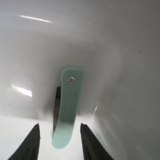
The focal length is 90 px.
- distance between the point at (x=40, y=65) and the fruit knife at pixel (x=67, y=108): 47 mm.
- range to the white storage box at pixel (x=0, y=58): 64 mm.
- the point at (x=14, y=47)/the point at (x=71, y=109) closer to camera: The point at (x=14, y=47).
